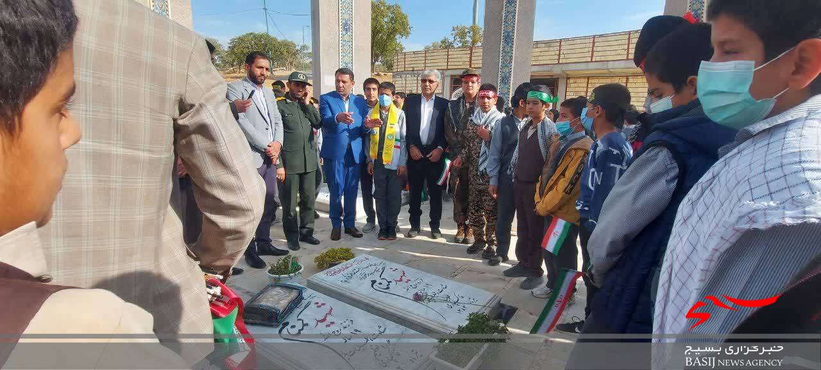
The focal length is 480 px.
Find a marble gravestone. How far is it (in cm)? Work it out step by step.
Position in the image: (405, 293)
Opposite edges: (313, 275), (495, 311)
Apparent size = √((495 − 313)² + (311 − 275)²) = 186 px
Actual size ≈ 121.2 cm
Depth = focal length × actual size ÷ apparent size = 480 × 121.2 ÷ 186 = 312.8 cm
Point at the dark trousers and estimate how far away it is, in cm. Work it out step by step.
Position in the image: (586, 266)
Opposite edges: (582, 219), (589, 315)
Apparent size = √((589 − 582)² + (315 − 219)²) = 96 px
Actual size ≈ 55.7 cm
Depth = focal length × actual size ÷ apparent size = 480 × 55.7 ÷ 96 = 278.5 cm
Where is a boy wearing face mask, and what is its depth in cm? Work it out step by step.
Position in the image: (653, 187)
Opposite edges: (609, 332), (702, 24)
Apparent size = √((702 − 609)² + (332 − 24)²) = 322 px
Actual size ≈ 113.1 cm
Depth = focal length × actual size ÷ apparent size = 480 × 113.1 ÷ 322 = 168.6 cm
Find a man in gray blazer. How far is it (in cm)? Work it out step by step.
Position in the image: (260, 147)
Opposite edges: (255, 52), (263, 266)
Apparent size = √((263 − 255)² + (266 − 52)²) = 214 px
Actual size ≈ 171.2 cm
Depth = focal length × actual size ÷ apparent size = 480 × 171.2 ÷ 214 = 384.0 cm
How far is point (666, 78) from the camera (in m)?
1.84
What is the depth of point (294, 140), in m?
4.17
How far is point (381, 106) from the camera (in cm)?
479.9
